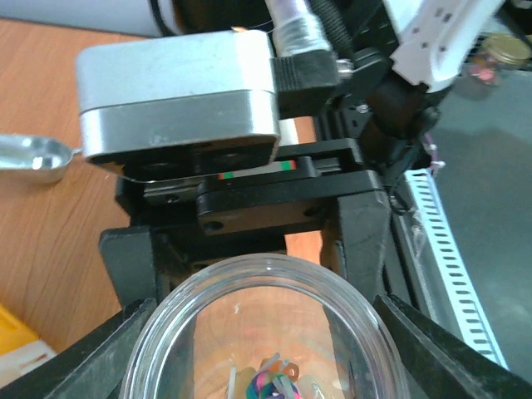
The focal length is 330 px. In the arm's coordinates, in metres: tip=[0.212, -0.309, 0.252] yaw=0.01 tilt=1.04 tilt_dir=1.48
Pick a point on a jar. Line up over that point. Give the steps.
Jar: at (250, 307)
Spot straight below the gripper: (263, 322)
Offset right in the image ~ -0.004 m
Offset up in the image ~ 0.004 m
Image right, in the arm's axes = (cos(yaw), sin(yaw)) = (cos(0.01), sin(0.01)) = (1.000, 0.010)
Image up, in the arm's axes = (-sin(yaw), cos(yaw)) = (-0.010, 1.000)
Move = offset right * image right + offset up * image up = -0.004 * (1.000, 0.010) + 0.004 * (-0.010, 1.000) = (-0.004, 0.004) m
Goal = tip + move = (0.212, -0.309) + (-0.004, 0.004) = (0.208, -0.305) m
Length of the move = sqrt((-0.004)**2 + 0.004**2) = 0.006 m
Lined up before the move (within 0.02 m)? 0.006 < 0.02, so yes
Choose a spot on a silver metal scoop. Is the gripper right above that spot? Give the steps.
Silver metal scoop: at (37, 158)
Spot straight below the gripper: (263, 322)
Offset right in the image ~ -0.228 m
Offset up in the image ~ 0.223 m
Image right, in the arm's axes = (cos(yaw), sin(yaw)) = (cos(0.01), sin(0.01)) = (1.000, 0.010)
Image up, in the arm's axes = (-sin(yaw), cos(yaw)) = (-0.010, 1.000)
Move = offset right * image right + offset up * image up = -0.228 * (1.000, 0.010) + 0.223 * (-0.010, 1.000) = (-0.230, 0.221) m
Goal = tip + move = (0.212, -0.309) + (-0.230, 0.221) = (-0.018, -0.088) m
Length of the move = sqrt((-0.230)**2 + 0.221**2) = 0.319 m
Lined up (within 0.02 m)? 0.319 >= 0.02, so no
